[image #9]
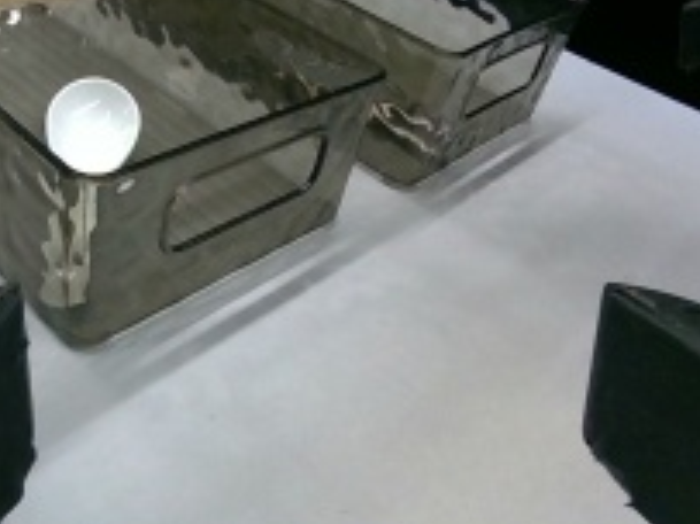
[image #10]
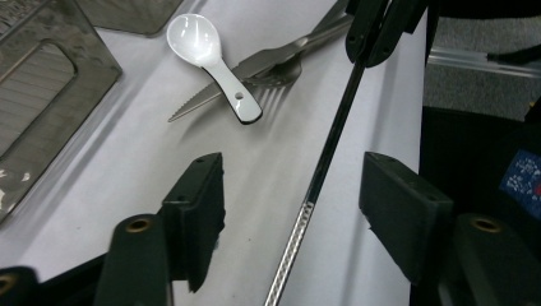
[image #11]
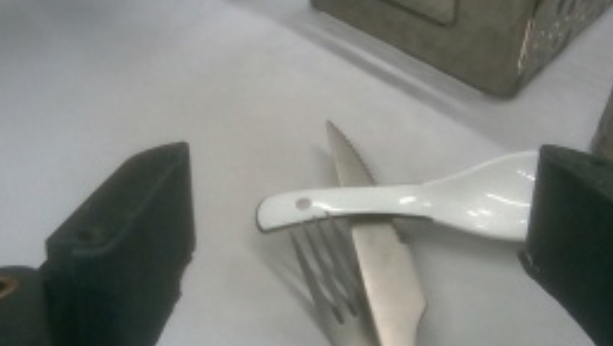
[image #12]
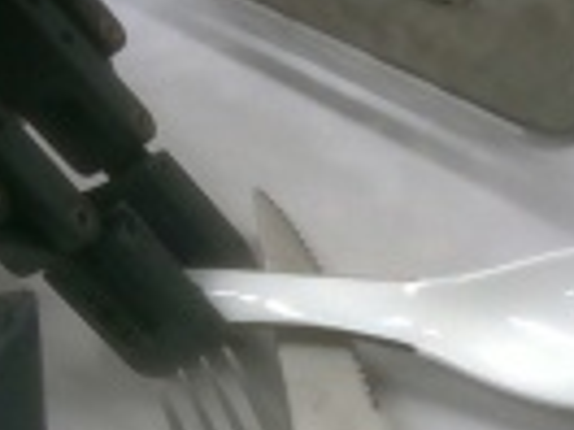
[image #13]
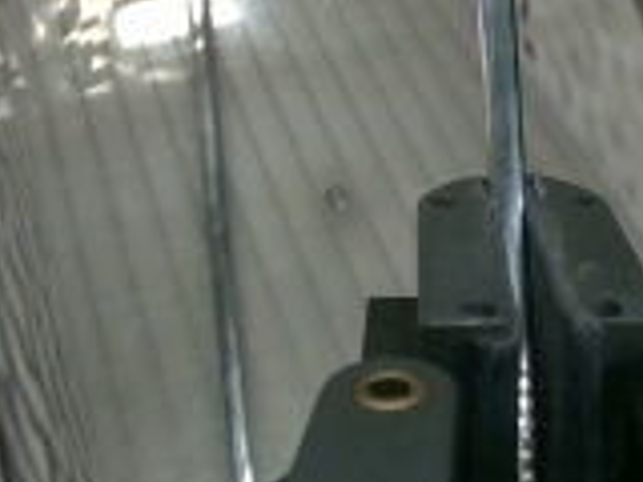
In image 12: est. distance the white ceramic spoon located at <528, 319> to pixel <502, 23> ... 82 mm
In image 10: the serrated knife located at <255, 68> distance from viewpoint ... 213 mm
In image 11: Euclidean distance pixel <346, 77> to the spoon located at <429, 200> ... 104 mm
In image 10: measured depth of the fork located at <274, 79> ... 217 mm
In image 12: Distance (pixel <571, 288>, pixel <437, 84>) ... 90 mm
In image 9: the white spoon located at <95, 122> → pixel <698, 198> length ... 344 mm
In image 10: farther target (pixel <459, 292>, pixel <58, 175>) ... pixel <58, 175>
